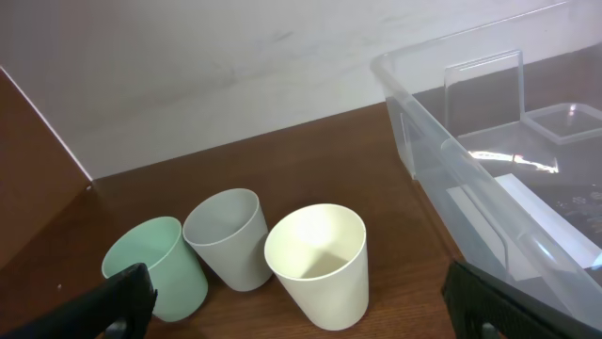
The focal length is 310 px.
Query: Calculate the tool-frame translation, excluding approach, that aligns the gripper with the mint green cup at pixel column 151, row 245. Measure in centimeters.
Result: It's 16.0 centimeters to the left and 14.3 centimeters down.
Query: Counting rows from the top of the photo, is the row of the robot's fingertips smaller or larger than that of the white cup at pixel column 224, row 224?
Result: The row number is larger for the robot's fingertips.
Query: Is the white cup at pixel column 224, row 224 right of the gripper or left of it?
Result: Confirmed: left.
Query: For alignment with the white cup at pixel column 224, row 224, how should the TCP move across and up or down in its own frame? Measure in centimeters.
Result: In the tool frame, pointing the fingers straight at the white cup at pixel column 224, row 224 calls for a shift of 8.4 centimeters to the left and 12.6 centimeters down.
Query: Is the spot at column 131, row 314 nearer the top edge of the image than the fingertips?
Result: No.
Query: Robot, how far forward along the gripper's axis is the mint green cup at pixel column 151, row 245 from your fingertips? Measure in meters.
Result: 0.185 meters ahead.
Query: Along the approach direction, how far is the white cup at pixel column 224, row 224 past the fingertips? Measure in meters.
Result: The white cup at pixel column 224, row 224 is 0.201 meters ahead.
